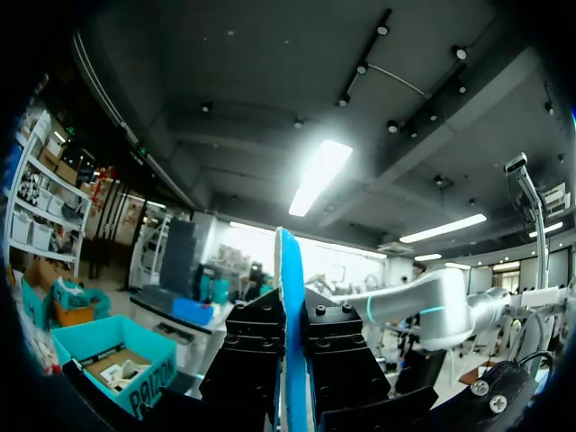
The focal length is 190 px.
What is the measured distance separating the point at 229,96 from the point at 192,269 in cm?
201.9

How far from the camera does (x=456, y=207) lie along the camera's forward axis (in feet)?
8.038

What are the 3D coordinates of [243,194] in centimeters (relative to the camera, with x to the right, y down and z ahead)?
(-117.7, -62.1, 434.2)

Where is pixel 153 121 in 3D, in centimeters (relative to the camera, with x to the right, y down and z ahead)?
(-201.5, -144.2, 189.4)

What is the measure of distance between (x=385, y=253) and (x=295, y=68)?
4.870m

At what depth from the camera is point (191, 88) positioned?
67.98 inches

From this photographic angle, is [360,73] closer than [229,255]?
Yes

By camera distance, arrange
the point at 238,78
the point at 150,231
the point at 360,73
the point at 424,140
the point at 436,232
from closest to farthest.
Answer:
the point at 360,73, the point at 424,140, the point at 238,78, the point at 436,232, the point at 150,231

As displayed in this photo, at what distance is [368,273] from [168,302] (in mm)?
4715

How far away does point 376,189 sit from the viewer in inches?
103.61

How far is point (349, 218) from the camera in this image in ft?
14.315

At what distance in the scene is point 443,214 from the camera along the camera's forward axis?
2824 millimetres

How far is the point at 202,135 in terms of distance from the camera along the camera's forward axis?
230.9 centimetres

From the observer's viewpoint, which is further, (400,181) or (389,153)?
(400,181)

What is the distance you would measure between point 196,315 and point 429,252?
6146 millimetres

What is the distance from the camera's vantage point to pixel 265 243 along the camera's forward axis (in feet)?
15.550

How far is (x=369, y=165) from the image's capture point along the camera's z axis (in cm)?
257.8
